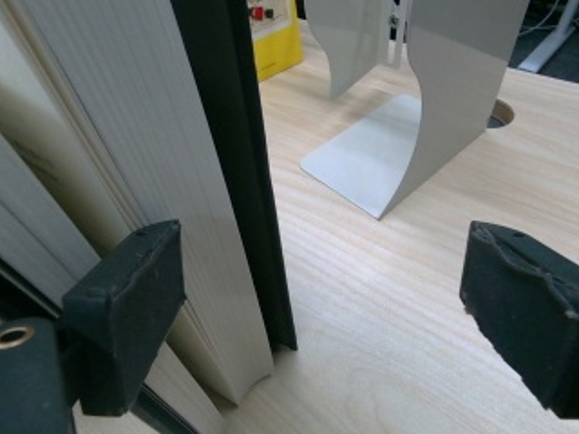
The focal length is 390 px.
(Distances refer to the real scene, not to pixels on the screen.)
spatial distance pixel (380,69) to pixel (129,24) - 36.8 centimetres
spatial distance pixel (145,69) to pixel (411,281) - 20.0 centimetres
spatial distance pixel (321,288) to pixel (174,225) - 15.7 centimetres
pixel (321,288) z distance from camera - 23.6 centimetres
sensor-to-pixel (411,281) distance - 23.4 centimetres
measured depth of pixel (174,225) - 9.1 centimetres
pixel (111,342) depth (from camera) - 6.3 centimetres
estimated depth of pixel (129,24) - 6.8 centimetres
